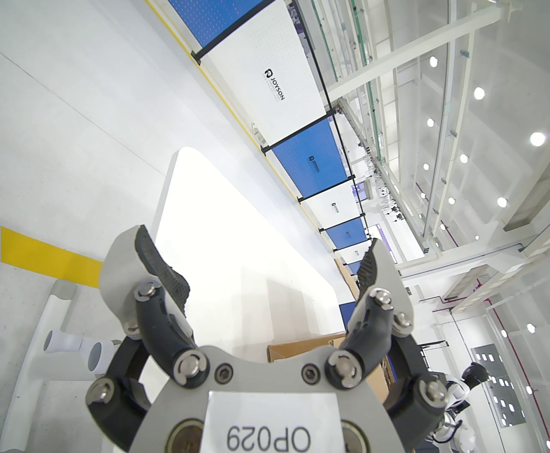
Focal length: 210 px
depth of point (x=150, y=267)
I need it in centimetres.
It's about 8.7 cm away.
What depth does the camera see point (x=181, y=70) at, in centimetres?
Roughly 173.6 cm from the viewpoint.
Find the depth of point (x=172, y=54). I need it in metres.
The depth is 1.699 m.
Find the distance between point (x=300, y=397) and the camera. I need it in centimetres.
Approximately 5.4 cm.
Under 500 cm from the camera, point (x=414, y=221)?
No
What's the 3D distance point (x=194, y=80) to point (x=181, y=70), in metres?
The distance is about 0.171 m.
